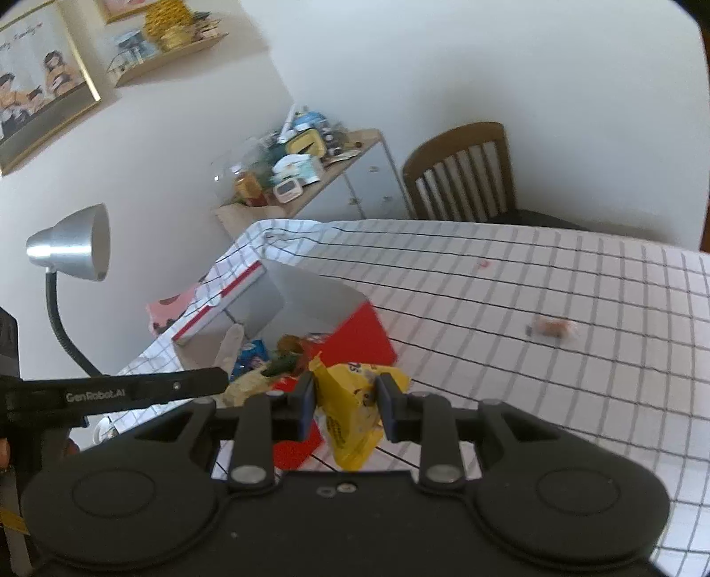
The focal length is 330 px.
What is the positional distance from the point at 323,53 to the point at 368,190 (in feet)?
1.962

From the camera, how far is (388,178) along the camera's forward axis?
4.102 ft

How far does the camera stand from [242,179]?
0.911m

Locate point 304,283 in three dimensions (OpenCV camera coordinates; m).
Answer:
(-0.070, -0.030, 0.508)

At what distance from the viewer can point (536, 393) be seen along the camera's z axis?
1.002 feet

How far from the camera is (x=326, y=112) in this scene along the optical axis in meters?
1.228

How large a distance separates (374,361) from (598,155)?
3.379 ft

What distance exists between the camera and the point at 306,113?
1.187 metres

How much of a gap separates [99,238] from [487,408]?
2.066 feet

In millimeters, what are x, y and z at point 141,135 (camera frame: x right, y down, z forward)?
(-672, -542, 810)

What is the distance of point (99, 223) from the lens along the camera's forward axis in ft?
1.468

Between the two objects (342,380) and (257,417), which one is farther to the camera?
(342,380)

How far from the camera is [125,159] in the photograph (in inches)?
31.07

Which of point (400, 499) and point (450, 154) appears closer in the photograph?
point (400, 499)

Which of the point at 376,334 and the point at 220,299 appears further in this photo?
the point at 220,299

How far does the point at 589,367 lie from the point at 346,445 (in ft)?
1.029

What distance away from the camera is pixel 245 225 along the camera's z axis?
3.318 feet

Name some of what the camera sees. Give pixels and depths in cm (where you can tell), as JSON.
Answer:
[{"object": "cluttered side cabinet", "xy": [302, 155]}, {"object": "wooden chair", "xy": [461, 173], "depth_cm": 99.3}, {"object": "checked tablecloth", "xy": [533, 400], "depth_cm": 30.2}, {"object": "yellow snack bag", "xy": [355, 421], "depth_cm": 12.7}, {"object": "red box", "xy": [363, 337], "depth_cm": 38.7}, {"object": "silver desk lamp", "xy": [71, 248], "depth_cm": 39.2}]
